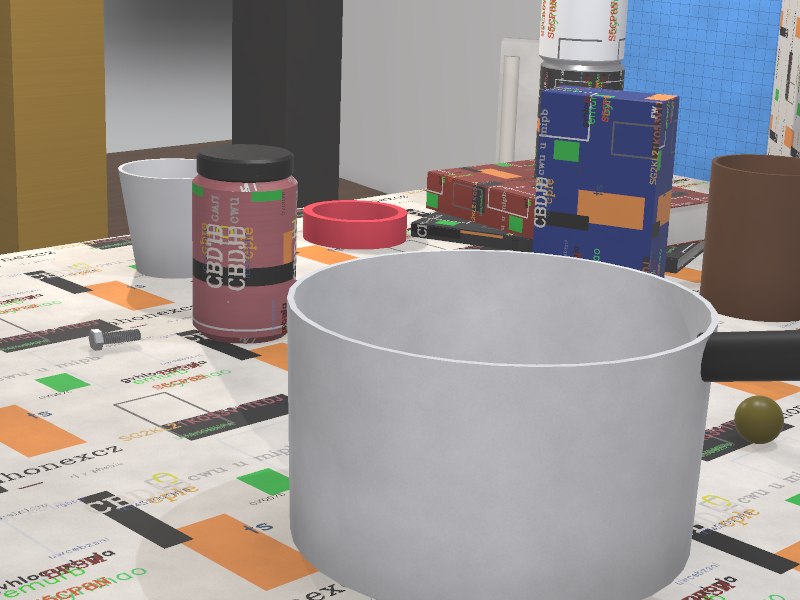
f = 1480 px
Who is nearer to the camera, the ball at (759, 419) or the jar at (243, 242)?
ball

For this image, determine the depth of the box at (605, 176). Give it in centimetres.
103.9

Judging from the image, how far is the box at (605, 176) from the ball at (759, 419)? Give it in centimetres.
26.3

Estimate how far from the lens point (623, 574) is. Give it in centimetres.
64.3

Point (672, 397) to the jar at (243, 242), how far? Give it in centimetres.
41.3

